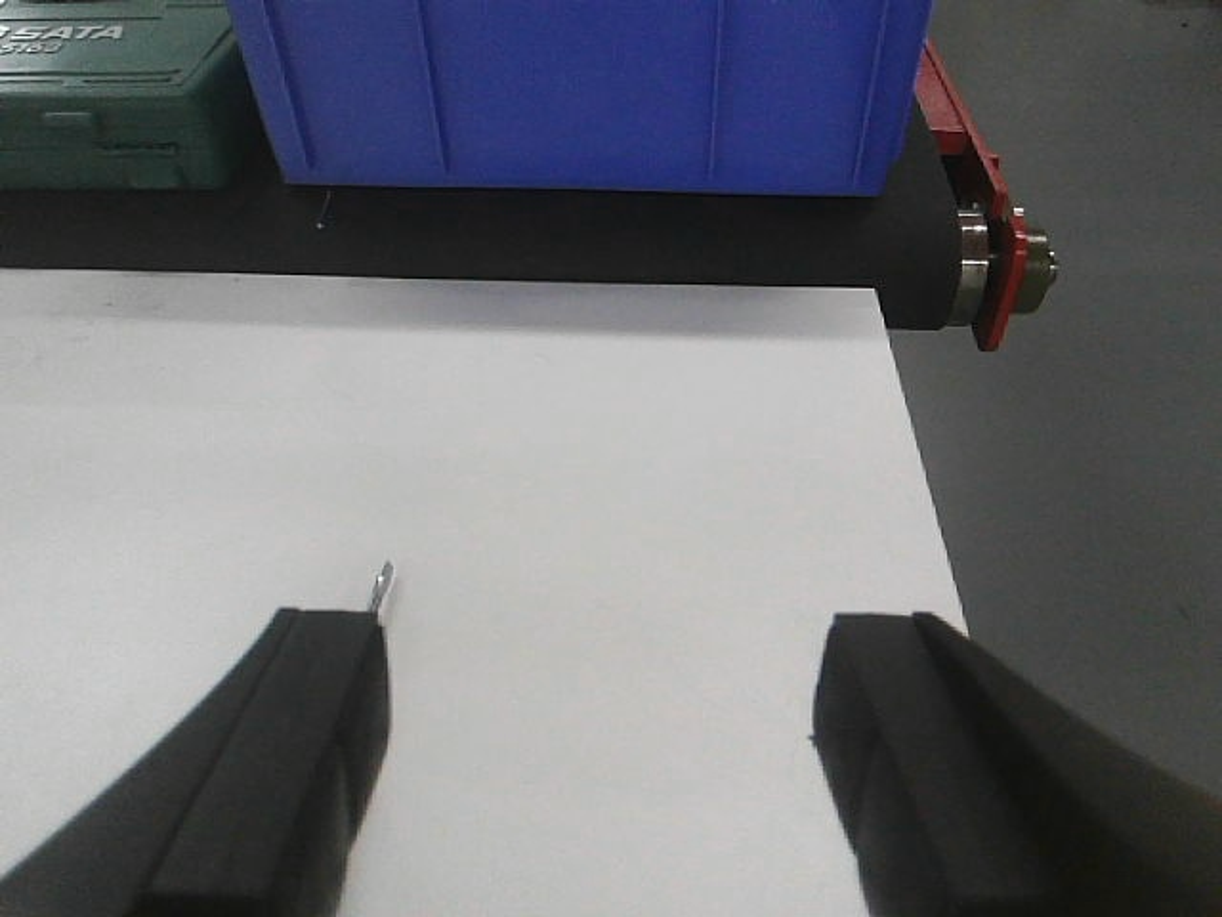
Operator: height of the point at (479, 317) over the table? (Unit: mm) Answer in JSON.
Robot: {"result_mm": 0}
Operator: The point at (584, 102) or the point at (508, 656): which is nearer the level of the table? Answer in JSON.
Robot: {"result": "point at (508, 656)"}
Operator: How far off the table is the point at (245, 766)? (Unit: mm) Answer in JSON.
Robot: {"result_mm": 289}
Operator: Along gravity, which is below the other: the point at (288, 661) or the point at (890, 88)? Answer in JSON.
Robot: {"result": "point at (890, 88)"}
